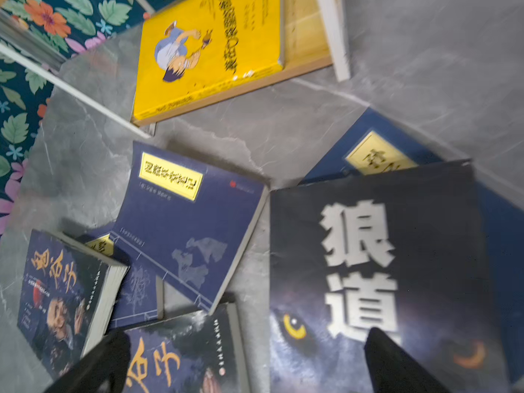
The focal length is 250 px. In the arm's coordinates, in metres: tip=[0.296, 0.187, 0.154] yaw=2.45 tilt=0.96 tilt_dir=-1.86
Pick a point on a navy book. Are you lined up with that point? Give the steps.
Navy book: pixel (187, 219)
Going straight down, the gripper lands at: (318, 321)
Error right in the picture ≈ -0.138 m
Error up in the picture ≈ 0.098 m
Picture right, in the arm's axes = (cos(yaw), sin(yaw)) = (cos(2.45), sin(2.45)) = (-0.770, 0.638)
Picture up, in the arm's axes = (-sin(yaw), cos(yaw)) = (-0.638, -0.770)
Move = error right · picture right + error up · picture up = -0.138 · (-0.770, 0.638) + 0.098 · (-0.638, -0.770) = (0.044, -0.164) m
New position = tip + move = (0.296, 0.187) + (0.044, -0.164) = (0.340, 0.023) m
Distance to move = √(0.044² + (-0.164)²) = 0.170 m
Lined up (within 0.02 m)? 0.170 ≥ 0.02, so no
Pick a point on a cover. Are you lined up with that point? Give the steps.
Cover: pixel (187, 386)
Going straight down, the gripper lands at: (318, 321)
Error right in the picture ≈ -0.133 m
Error up in the picture ≈ -0.056 m
Picture right, in the arm's axes = (cos(yaw), sin(yaw)) = (cos(2.45), sin(2.45)) = (-0.770, 0.638)
Picture up, in the arm's axes = (-sin(yaw), cos(yaw)) = (-0.638, -0.770)
Move = error right · picture right + error up · picture up = -0.133 · (-0.770, 0.638) + (-0.056) · (-0.638, -0.770) = (0.138, -0.042) m
New position = tip + move = (0.296, 0.187) + (0.138, -0.042) = (0.434, 0.145) m
Distance to move = √(0.138² + (-0.042)²) = 0.144 m
Lined up (within 0.02 m)? 0.144 ≥ 0.02, so no
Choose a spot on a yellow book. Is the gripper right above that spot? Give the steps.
Yellow book: pixel (211, 43)
Going straight down, the gripper lands at: (318, 321)
Error right in the picture ≈ -0.081 m
Error up in the picture ≈ 0.282 m
Picture right, in the arm's axes = (cos(yaw), sin(yaw)) = (cos(2.45), sin(2.45)) = (-0.770, 0.638)
Picture up, in the arm's axes = (-sin(yaw), cos(yaw)) = (-0.638, -0.770)
Move = error right · picture right + error up · picture up = -0.081 · (-0.770, 0.638) + 0.282 · (-0.638, -0.770) = (-0.118, -0.269) m
New position = tip + move = (0.296, 0.187) + (-0.118, -0.269) = (0.178, -0.082) m
Distance to move = √((-0.118)² + (-0.269)²) = 0.294 m
Lined up (within 0.02 m)? 0.294 ≥ 0.02, so no
